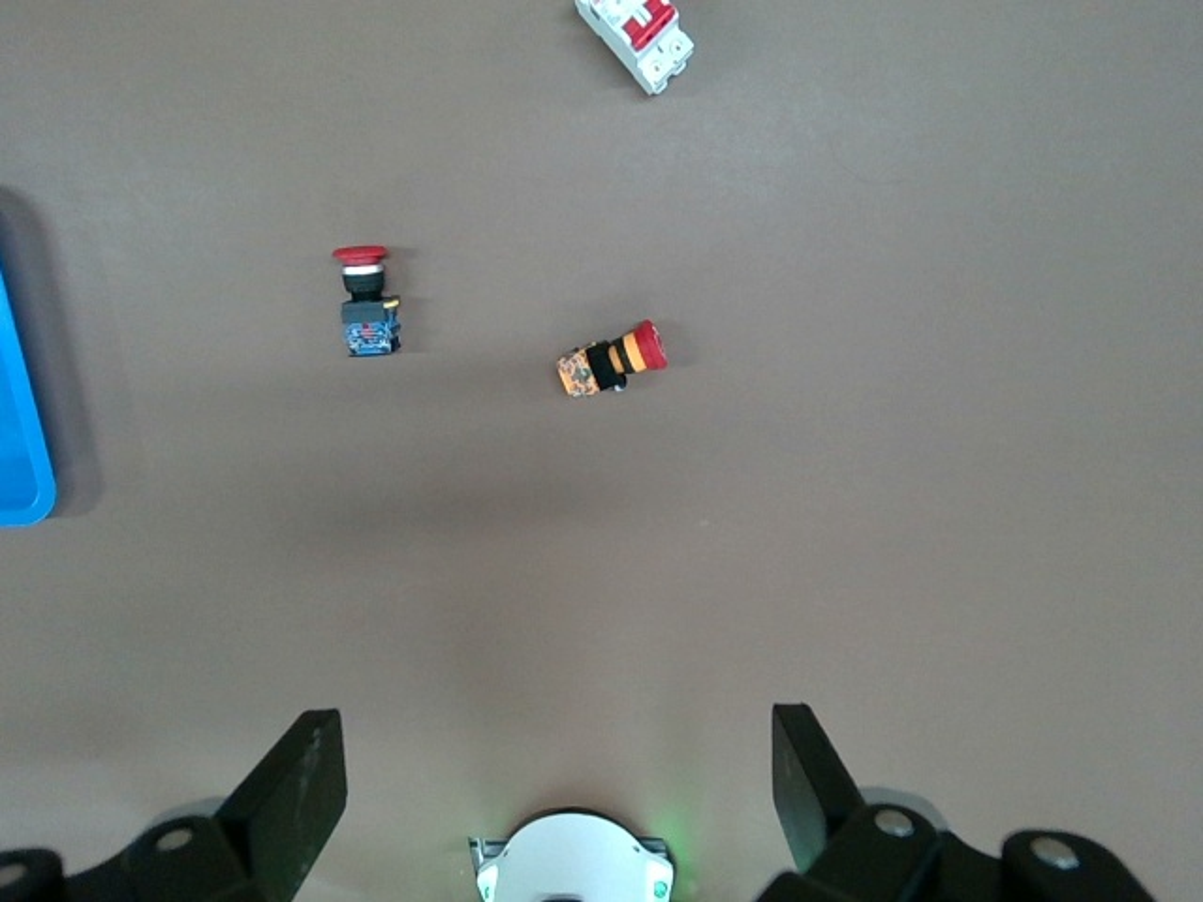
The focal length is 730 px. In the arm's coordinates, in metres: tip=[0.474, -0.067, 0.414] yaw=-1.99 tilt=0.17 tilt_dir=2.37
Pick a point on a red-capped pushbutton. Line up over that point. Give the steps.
Red-capped pushbutton: at (365, 254)
Where the gripper would land: (616, 389)
Gap right in the picture ≈ -0.178 m
Gap up in the picture ≈ 0.099 m
Picture right, in the arm's axes = (cos(yaw), sin(yaw)) = (cos(-1.99), sin(-1.99)) = (-0.407, -0.913)
Picture up, in the arm's axes = (-sin(yaw), cos(yaw)) = (0.913, -0.407)
Move = gap right × picture right + gap up × picture up = -0.178 × (-0.407, -0.913) + 0.099 × (0.913, -0.407) = (0.163, 0.122) m
Goal = tip + move = (0.474, -0.067) + (0.163, 0.122) = (0.637, 0.055) m
Distance to move = √(0.163² + 0.122²) = 0.204 m
Lined up to begin with (within 0.02 m)? 0.204 ≥ 0.02, so no
